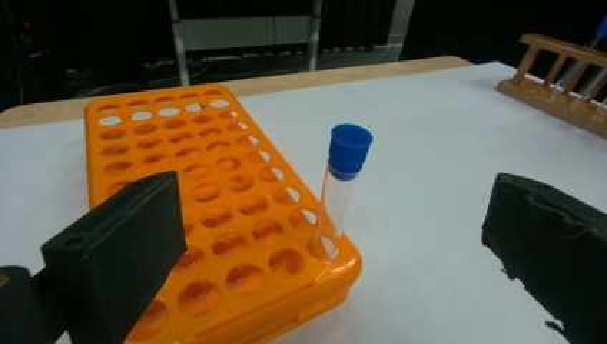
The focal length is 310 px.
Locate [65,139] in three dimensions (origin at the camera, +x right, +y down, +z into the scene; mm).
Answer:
(-236, -32, 305)

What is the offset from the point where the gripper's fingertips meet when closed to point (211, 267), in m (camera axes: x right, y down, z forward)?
(-0.056, 0.040, 0.041)

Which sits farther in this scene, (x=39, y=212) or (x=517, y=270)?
(x=39, y=212)

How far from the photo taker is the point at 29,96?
3.748ft

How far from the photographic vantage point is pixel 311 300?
0.508ft

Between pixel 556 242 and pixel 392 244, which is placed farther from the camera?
pixel 392 244

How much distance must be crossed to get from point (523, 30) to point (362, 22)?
1.572 metres

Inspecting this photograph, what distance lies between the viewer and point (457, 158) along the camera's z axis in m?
0.337

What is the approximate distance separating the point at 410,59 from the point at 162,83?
53.49 inches

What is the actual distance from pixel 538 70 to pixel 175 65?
1.911 m

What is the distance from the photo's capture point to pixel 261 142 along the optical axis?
0.801ft

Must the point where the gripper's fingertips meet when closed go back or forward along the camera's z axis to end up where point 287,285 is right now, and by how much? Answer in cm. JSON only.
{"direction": "forward", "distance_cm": 3.7}

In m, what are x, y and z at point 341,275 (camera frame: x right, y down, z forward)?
(0.020, 0.053, 0.161)

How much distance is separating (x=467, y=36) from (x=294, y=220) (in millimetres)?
1348

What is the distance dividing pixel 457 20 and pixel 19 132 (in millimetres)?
1416

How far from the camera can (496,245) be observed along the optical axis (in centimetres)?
8.3

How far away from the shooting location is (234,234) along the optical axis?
0.569 feet

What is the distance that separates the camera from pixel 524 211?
0.239 feet

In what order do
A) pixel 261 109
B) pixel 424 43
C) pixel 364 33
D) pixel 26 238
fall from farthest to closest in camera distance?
pixel 364 33, pixel 424 43, pixel 261 109, pixel 26 238

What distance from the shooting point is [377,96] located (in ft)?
1.447

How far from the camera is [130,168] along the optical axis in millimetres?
207

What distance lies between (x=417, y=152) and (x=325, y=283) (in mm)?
228

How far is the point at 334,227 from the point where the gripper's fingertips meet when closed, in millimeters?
47

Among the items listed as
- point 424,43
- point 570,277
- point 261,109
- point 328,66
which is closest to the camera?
point 570,277

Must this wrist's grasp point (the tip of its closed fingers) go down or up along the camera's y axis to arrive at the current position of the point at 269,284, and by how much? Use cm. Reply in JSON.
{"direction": "down", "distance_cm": 4.7}

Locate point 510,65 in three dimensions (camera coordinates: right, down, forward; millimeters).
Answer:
(739, -384, 1102)

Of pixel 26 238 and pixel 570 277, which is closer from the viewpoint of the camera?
pixel 570 277
